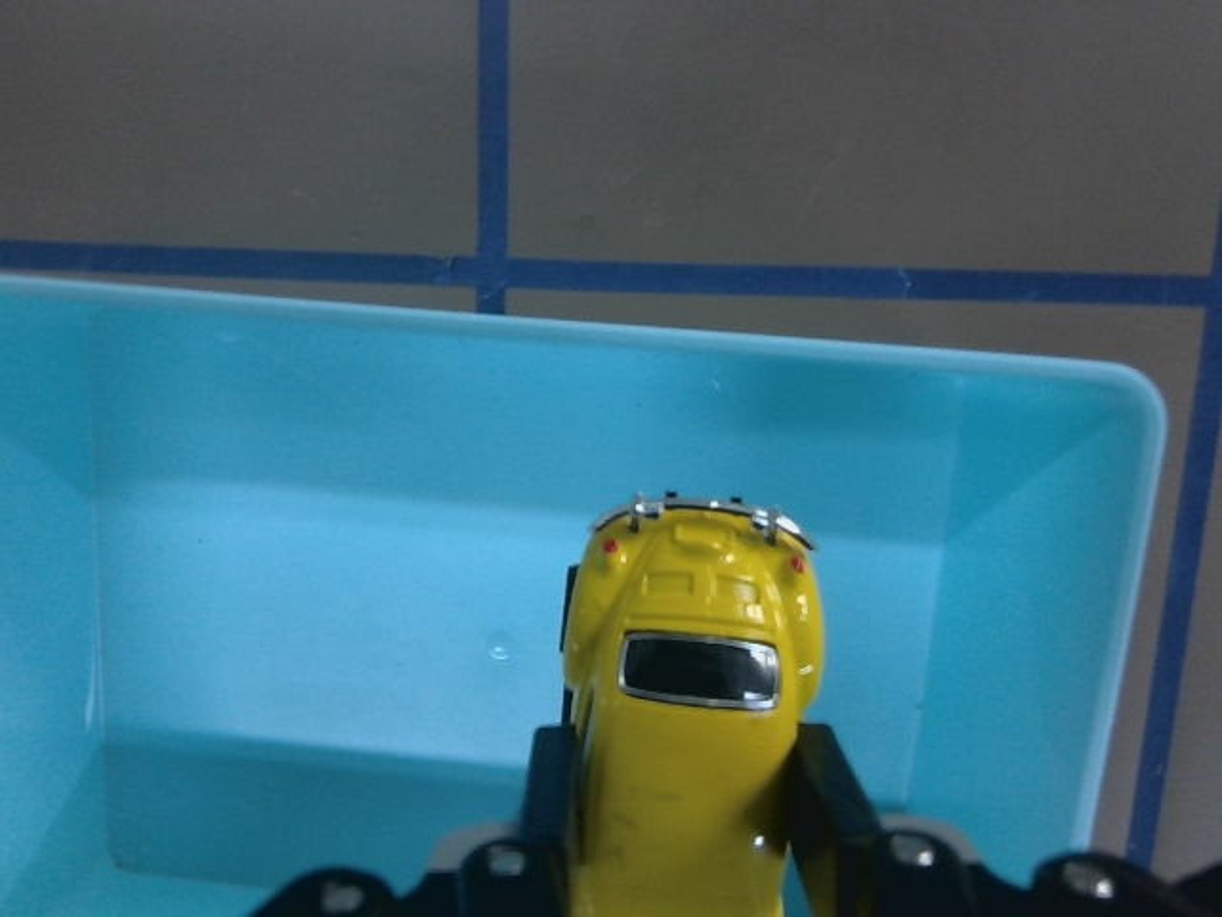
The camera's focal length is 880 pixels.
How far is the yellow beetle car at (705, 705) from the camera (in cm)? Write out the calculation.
True span ≈ 4.2 cm
Opposite edges: (568, 705), (806, 705)
Span in pixels = 806 - 568 = 238 px
Distance from the camera = focal length · true span / span in pixels = 880 · 4.2 / 238 = 15.5 cm
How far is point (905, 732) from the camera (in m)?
0.31
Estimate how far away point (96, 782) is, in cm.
33.2
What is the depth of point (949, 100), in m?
0.28
